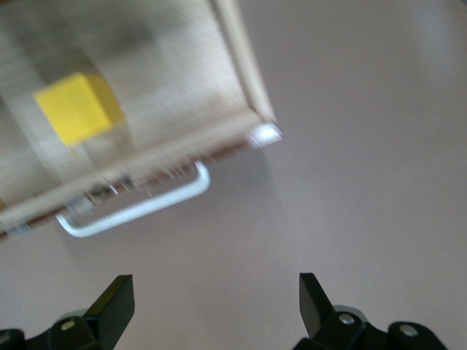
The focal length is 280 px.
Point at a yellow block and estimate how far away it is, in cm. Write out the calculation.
Position in the image: (80, 106)
Endpoints: (50, 121), (111, 91)
Size in pixels = √((111 - 50)² + (121 - 91)²) = 68 px
Physical size ≈ 6.5 cm
Depth = focal length × physical size / size in pixels = 280 × 6.5 / 68 = 26.8 cm
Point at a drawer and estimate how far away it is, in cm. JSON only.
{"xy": [176, 62], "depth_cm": 28.7}
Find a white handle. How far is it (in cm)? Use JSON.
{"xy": [193, 189], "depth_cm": 44.2}
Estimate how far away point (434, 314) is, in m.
0.506
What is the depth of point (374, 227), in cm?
46.5
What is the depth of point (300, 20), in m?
0.391
